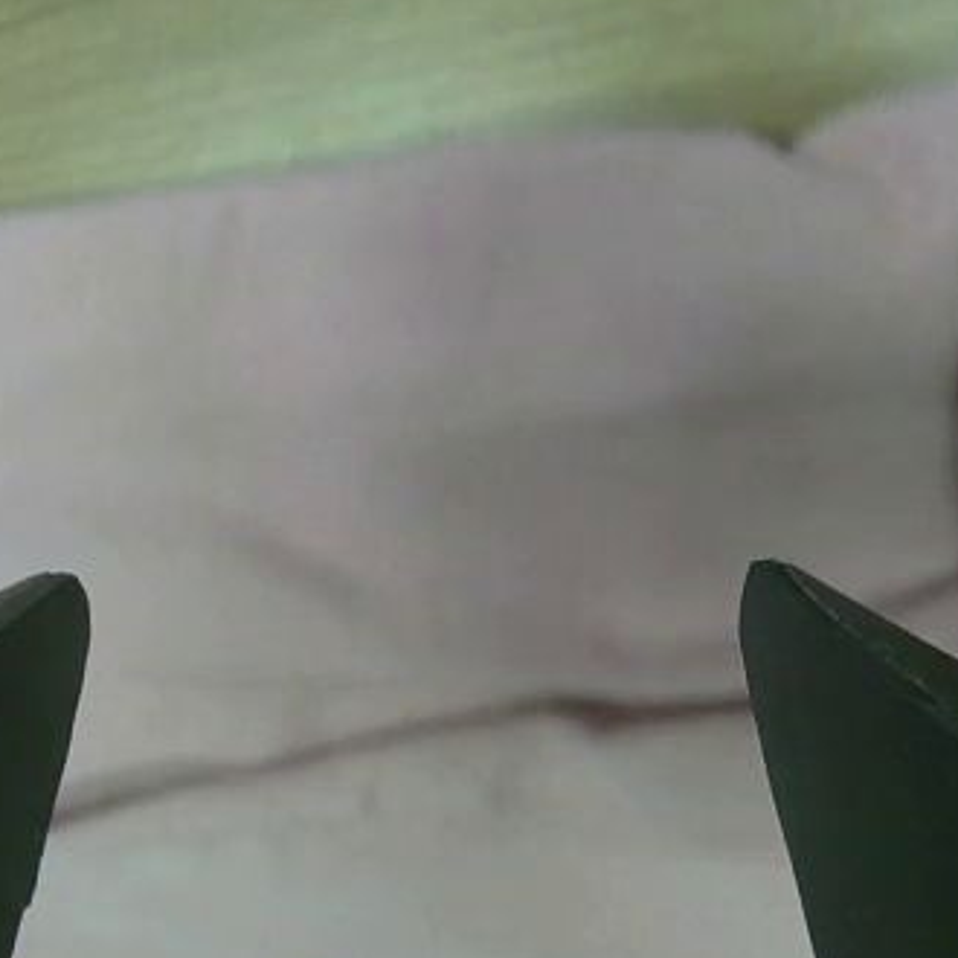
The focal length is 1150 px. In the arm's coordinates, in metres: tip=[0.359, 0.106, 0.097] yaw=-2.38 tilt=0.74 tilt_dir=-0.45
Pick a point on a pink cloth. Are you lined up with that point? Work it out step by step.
Pink cloth: at (407, 454)
Where the gripper would land if lowered straight down: (537, 481)
Offset right in the picture ≈ -0.026 m
Offset up in the picture ≈ 0.005 m
Picture right, in the arm's axes = (cos(yaw), sin(yaw)) = (cos(-2.38), sin(-2.38)) = (-0.724, -0.690)
Picture up, in the arm's axes = (-sin(yaw), cos(yaw)) = (0.690, -0.724)
Move = offset right × picture right + offset up × picture up = -0.026 × (-0.724, -0.690) + 0.005 × (0.690, -0.724) = (0.022, 0.014) m
Target = tip + move = (0.359, 0.106) + (0.022, 0.014) = (0.381, 0.120) m
Length of the move = √(0.022² + 0.014²) = 0.026 m
Lined up (within 0.02 m)? 0.026 ≥ 0.02, so no
